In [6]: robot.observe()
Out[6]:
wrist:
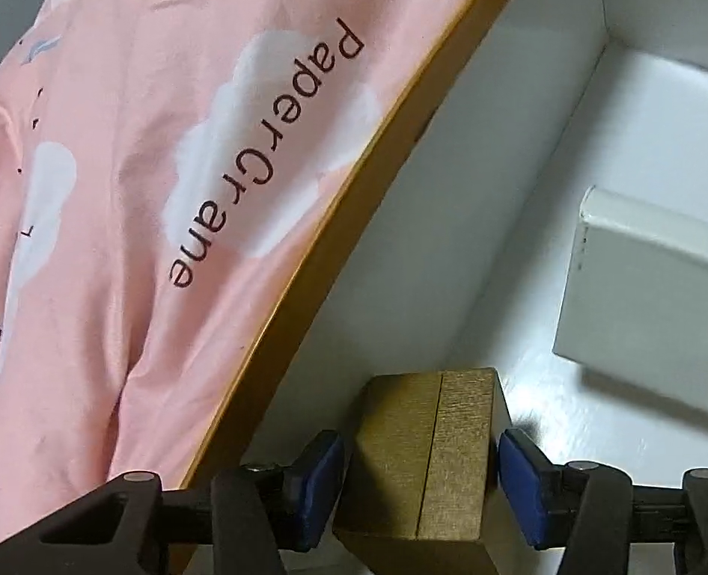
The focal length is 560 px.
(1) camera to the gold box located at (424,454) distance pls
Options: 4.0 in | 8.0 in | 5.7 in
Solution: 5.7 in
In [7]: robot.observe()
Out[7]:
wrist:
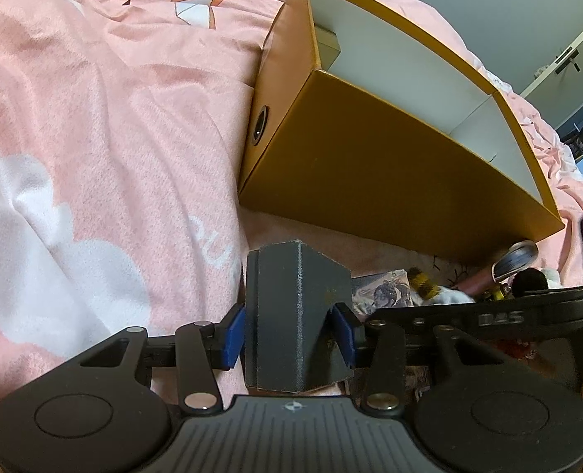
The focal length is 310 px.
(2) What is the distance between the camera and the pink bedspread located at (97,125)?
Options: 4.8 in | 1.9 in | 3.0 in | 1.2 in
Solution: 4.8 in
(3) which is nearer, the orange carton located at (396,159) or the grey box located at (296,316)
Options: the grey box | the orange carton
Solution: the grey box
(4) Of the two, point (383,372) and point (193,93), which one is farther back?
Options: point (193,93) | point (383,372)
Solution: point (193,93)
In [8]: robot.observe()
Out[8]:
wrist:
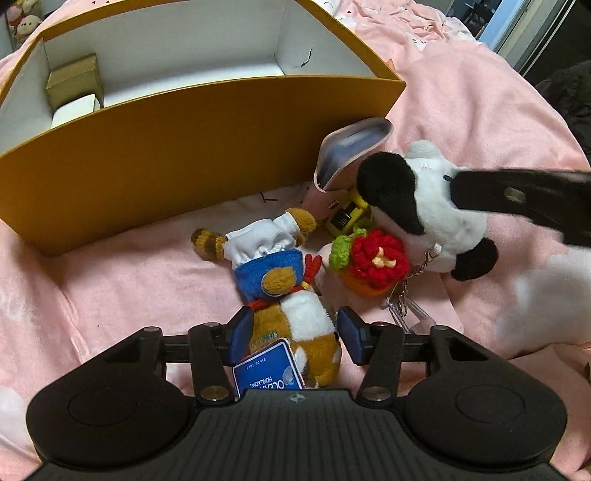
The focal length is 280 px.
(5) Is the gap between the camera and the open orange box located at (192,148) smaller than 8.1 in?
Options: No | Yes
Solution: Yes
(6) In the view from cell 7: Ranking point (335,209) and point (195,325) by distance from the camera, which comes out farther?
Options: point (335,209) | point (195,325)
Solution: point (335,209)
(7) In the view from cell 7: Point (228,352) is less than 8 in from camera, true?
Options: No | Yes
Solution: Yes
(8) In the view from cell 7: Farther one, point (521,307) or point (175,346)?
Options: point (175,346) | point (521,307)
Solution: point (521,307)
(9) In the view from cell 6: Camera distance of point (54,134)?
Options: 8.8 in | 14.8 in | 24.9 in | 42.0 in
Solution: 14.8 in
